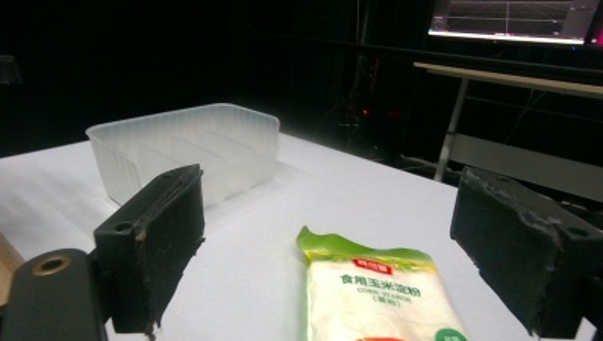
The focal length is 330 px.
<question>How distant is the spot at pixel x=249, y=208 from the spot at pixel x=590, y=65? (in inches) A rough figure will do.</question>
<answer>65</answer>
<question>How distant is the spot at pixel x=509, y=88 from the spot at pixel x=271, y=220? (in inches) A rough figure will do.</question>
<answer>69</answer>
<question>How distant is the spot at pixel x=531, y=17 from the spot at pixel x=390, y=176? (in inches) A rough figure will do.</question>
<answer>52</answer>
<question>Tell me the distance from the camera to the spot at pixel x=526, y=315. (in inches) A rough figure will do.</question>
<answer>3</answer>
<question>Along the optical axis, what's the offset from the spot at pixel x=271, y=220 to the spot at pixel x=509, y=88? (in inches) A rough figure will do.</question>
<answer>50</answer>
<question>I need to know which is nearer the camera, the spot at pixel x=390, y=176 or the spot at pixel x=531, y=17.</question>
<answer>spot at pixel x=390, y=176</answer>
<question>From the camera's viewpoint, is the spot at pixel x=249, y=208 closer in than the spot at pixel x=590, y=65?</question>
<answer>yes</answer>
